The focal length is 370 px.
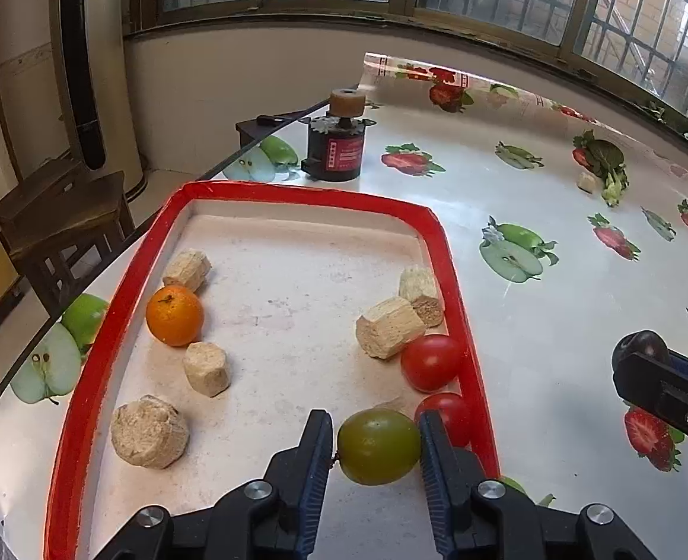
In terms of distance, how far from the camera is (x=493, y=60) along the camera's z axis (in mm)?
1060

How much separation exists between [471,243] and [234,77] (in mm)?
1553

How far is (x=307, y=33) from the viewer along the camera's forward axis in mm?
1213

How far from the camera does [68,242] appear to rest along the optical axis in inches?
30.98

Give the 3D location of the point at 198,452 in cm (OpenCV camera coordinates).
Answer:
(-7.4, 8.3, 15.8)

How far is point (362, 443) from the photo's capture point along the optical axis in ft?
0.334

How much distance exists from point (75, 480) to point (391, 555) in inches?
6.17

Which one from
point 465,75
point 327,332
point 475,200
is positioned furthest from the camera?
point 465,75

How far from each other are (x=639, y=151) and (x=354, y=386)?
0.667m

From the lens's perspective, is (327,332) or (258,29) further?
(258,29)

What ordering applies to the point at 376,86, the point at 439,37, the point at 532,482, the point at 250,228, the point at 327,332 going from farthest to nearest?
the point at 439,37 > the point at 376,86 > the point at 250,228 > the point at 327,332 > the point at 532,482

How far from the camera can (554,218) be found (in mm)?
365

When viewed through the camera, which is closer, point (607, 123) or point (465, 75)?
point (465, 75)

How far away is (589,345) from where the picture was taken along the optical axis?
23.4 centimetres

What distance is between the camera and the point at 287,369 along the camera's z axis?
198 mm

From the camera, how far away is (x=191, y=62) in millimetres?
1405

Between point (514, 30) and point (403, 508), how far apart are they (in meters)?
1.500

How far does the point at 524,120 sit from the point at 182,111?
166.5cm

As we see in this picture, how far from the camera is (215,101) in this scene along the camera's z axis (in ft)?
5.014

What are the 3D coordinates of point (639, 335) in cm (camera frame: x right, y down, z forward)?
(11.8, 1.8, 11.0)

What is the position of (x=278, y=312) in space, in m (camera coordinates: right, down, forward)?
(-0.041, 0.020, 0.225)

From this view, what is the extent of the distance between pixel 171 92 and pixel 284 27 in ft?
2.325

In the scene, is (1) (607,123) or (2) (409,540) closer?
(2) (409,540)
